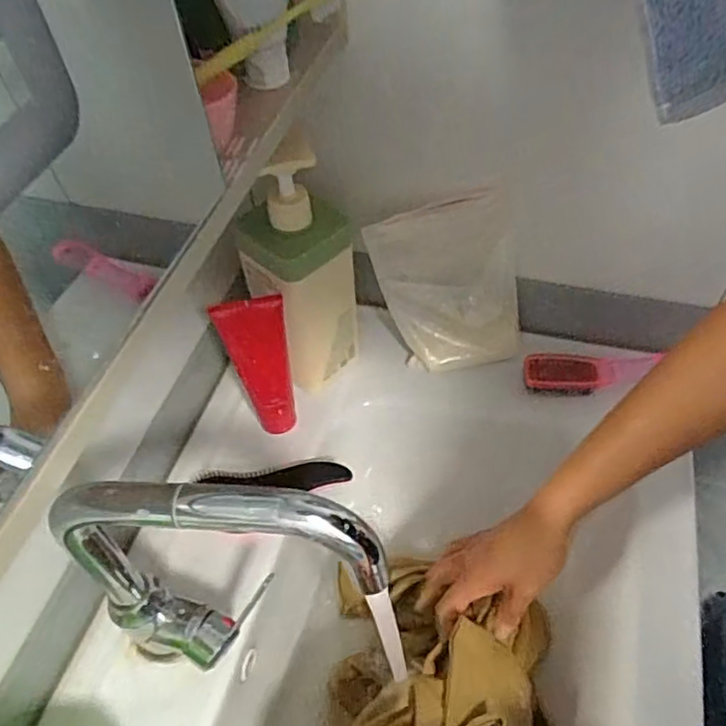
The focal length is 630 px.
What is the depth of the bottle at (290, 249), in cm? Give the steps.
Edges: (259, 178), (352, 360)
Actual span ≈ 18.4 cm
Apparent span = √((352 − 259)² + (360 − 178)²) = 204 px
Distance = focal length × actual span / apparent span = 630 × 18.4 / 204 = 56.8 cm
